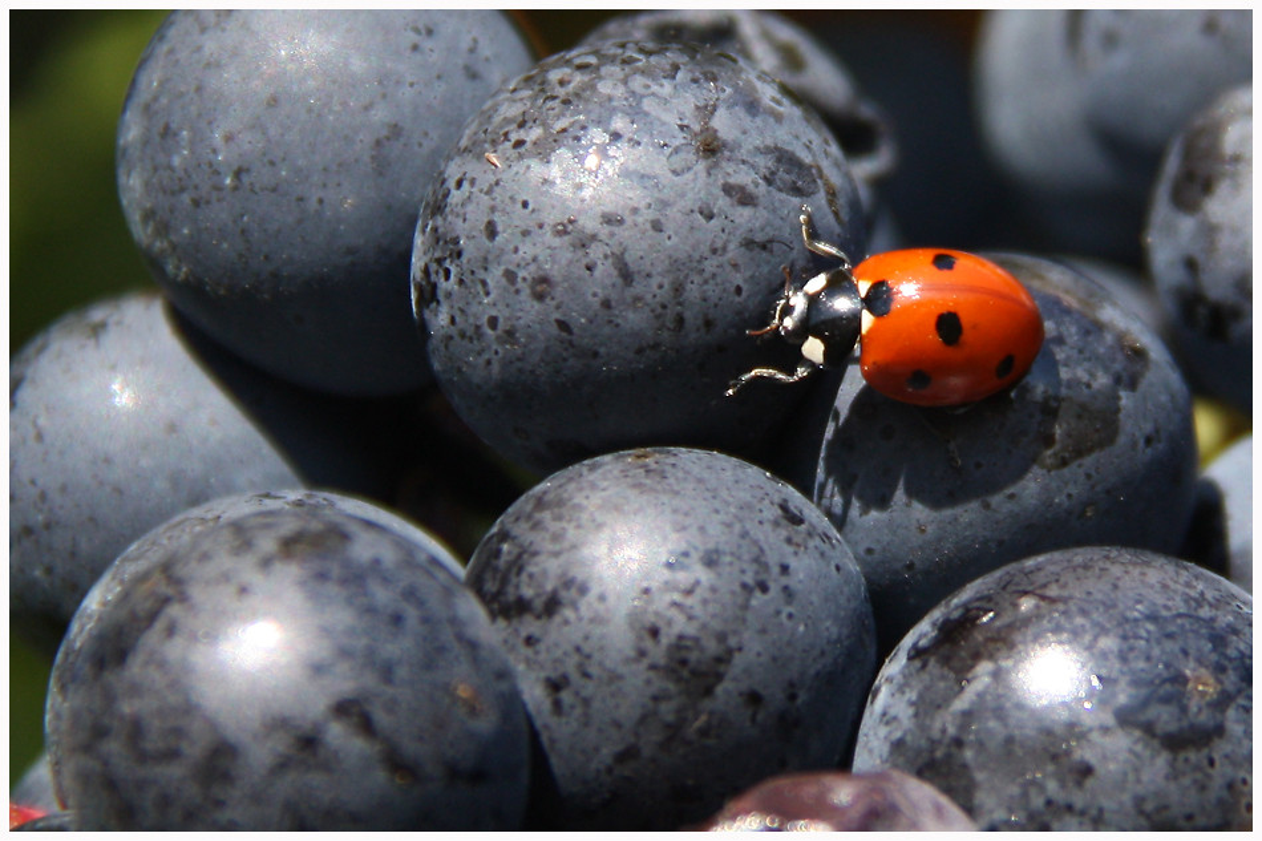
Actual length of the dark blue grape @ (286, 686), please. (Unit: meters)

around 0.013 meters

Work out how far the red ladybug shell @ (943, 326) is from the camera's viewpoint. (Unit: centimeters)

Estimated at 5.5 centimeters.

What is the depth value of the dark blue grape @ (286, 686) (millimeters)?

I'd estimate 46 millimeters.

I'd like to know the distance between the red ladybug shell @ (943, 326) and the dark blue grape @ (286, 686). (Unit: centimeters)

2.4 centimeters or so.

